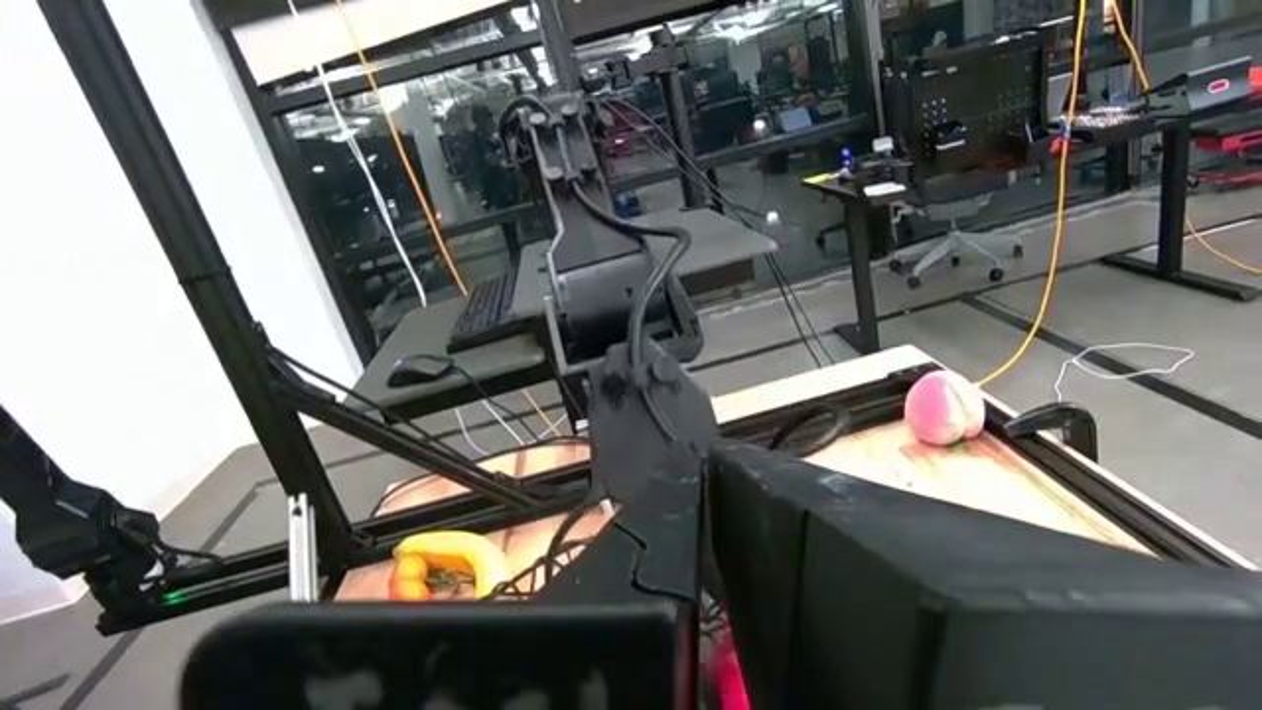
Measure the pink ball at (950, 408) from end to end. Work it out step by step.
Actual size ≈ 7.7 cm
Edges: (906, 408), (984, 408)
Size in pixels = 984 - 906 = 78 px
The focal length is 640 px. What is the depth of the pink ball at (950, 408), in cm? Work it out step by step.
Distance = focal length · actual size / size in pixels = 640 · 7.7 / 78 = 63.2 cm
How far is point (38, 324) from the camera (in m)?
2.319
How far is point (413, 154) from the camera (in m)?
3.520
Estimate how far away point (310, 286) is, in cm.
350.4
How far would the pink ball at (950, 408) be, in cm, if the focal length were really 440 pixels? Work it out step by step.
Distance = focal length · actual size / size in pixels = 440 · 7.7 / 78 = 43.4 cm
